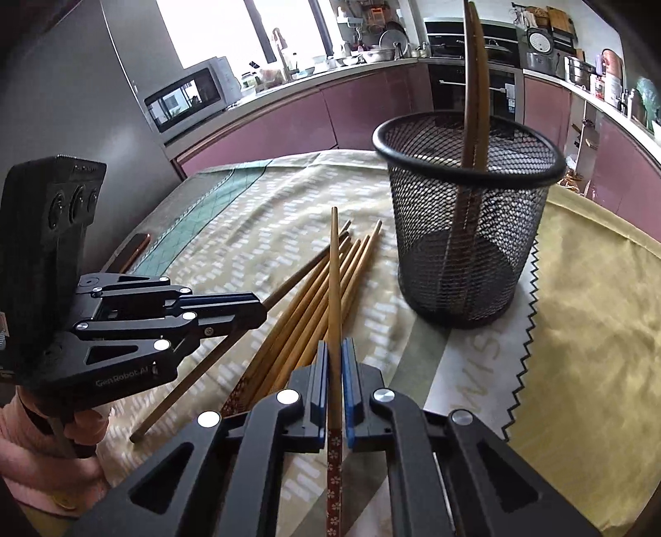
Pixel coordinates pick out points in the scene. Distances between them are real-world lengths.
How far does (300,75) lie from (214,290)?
68.20 inches

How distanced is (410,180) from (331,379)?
0.292ft

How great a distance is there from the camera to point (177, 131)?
0.68 m

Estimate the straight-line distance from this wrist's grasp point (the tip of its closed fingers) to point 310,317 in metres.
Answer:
0.04

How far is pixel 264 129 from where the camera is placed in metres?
0.76

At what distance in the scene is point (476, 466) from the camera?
46 millimetres

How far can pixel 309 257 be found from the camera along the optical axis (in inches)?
7.90

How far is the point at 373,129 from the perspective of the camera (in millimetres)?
1311

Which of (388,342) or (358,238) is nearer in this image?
(388,342)

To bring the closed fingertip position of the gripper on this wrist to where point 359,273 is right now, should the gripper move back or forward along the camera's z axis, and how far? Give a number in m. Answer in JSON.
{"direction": "forward", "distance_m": 0.041}

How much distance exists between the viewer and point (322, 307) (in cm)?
16.1

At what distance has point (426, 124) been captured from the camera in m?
0.11

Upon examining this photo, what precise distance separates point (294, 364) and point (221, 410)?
53mm

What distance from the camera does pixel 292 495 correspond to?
0.10 metres

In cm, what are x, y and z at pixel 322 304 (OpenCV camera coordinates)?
(-0.7, 1.2, 16.2)

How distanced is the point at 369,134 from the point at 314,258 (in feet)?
4.69

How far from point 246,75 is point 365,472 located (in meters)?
1.72

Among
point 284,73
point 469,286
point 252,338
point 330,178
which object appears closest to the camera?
point 469,286

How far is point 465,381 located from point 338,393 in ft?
0.22

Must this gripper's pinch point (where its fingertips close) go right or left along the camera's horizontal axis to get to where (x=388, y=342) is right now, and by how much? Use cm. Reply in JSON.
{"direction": "right", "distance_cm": 3.1}

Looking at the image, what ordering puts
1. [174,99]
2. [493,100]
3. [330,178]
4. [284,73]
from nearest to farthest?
[330,178]
[174,99]
[284,73]
[493,100]

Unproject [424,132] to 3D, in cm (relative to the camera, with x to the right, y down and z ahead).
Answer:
(5.1, -8.5, 11.5)

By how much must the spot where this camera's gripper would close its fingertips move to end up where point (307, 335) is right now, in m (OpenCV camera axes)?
(-0.016, -0.007, 0.021)

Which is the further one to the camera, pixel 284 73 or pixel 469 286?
pixel 284 73

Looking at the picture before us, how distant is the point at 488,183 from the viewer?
62 millimetres

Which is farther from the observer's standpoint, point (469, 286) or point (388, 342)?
point (388, 342)

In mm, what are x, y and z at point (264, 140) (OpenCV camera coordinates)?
(-245, -529, 787)
